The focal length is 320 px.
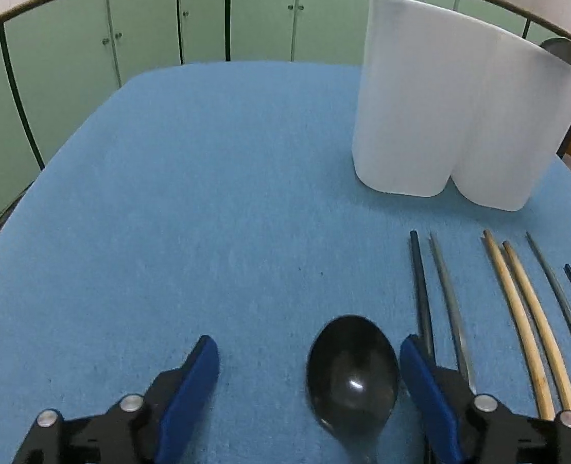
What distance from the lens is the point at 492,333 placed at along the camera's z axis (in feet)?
0.416

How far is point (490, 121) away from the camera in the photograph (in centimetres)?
15.5

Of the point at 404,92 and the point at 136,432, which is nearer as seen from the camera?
the point at 136,432

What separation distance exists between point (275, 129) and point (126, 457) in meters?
0.241

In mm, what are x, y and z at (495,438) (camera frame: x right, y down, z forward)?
(50, 49, 52)

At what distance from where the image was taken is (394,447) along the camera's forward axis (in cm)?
9.4

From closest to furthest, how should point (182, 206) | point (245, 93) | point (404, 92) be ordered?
point (404, 92)
point (182, 206)
point (245, 93)

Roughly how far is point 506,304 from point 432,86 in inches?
4.86

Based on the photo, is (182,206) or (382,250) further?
(182,206)

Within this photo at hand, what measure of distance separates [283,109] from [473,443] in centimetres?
28.1

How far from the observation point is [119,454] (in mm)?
52

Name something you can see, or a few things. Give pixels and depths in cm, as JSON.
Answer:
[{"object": "black spoon", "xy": [352, 382], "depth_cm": 9.8}]

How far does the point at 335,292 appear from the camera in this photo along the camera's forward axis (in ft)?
0.476

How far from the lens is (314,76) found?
0.350 m

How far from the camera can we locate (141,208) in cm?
18.5

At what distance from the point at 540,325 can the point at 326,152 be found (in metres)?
0.182

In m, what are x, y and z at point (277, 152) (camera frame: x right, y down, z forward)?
(-0.006, -0.058, 0.226)

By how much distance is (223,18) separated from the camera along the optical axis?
1.598 meters
